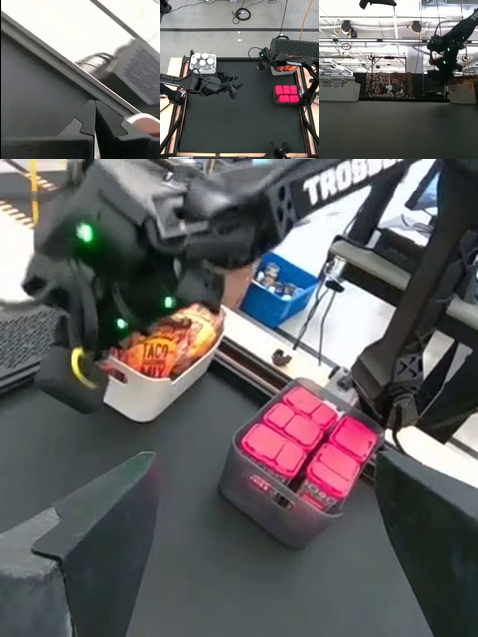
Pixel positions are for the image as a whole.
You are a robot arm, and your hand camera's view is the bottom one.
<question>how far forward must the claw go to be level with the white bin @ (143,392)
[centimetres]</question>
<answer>roughly 38.3cm</answer>
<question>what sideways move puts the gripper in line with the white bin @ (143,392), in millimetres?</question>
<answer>105mm to the left</answer>
